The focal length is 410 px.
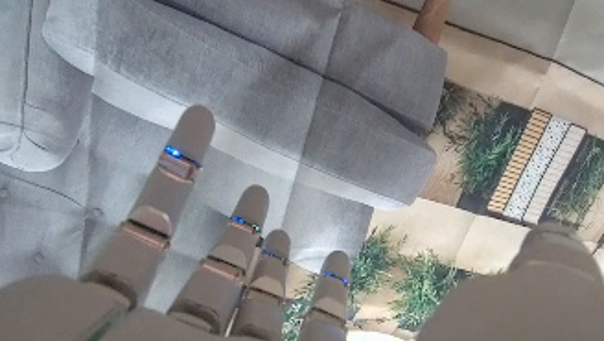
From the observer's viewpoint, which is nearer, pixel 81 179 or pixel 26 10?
pixel 26 10

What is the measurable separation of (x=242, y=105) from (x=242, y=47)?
57 millimetres

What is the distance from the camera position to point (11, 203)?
1.650 feet

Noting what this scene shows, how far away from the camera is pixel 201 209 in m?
0.502

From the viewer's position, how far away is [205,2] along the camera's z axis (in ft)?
1.512

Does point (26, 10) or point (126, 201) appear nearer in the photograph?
point (26, 10)

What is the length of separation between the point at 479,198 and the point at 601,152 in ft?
0.561

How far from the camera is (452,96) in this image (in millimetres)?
472

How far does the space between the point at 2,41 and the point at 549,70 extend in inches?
23.15

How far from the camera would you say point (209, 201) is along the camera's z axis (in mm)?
500

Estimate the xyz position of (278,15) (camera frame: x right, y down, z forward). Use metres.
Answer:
(-0.024, -0.147, 0.467)

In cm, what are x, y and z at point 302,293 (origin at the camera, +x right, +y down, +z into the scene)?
(0.1, 14.6, 49.8)

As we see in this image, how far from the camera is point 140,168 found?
50.4 centimetres

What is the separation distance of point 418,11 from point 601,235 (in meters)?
0.416

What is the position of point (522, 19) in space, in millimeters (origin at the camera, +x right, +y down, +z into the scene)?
(241, -148, 470)

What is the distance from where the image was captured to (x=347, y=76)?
477 mm

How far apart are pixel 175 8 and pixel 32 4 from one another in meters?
0.143

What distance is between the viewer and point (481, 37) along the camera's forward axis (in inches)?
18.55

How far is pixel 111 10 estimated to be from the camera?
45.9 centimetres

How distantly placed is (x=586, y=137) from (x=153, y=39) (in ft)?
1.713
